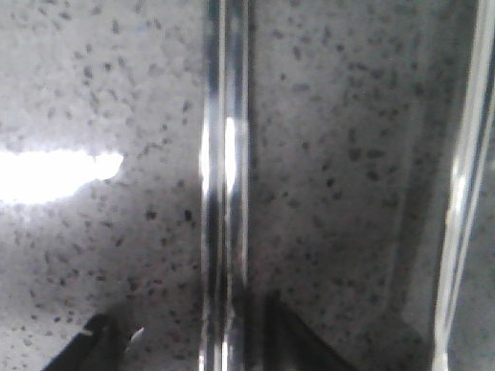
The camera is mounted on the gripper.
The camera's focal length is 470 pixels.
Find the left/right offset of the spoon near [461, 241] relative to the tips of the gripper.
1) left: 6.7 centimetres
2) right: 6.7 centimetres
2
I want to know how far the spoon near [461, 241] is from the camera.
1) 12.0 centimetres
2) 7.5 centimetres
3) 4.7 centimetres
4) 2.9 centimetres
1
